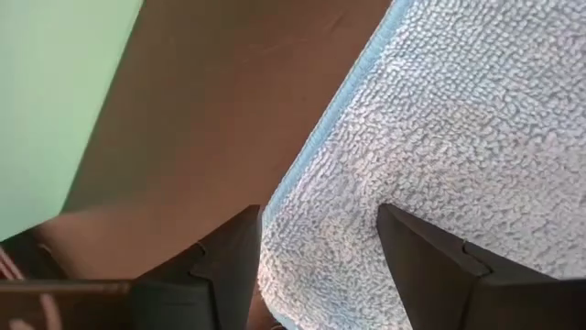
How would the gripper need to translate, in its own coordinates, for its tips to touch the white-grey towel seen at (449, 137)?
Right: 0.038 meters / up: 0.033 meters / back: 0.006 meters
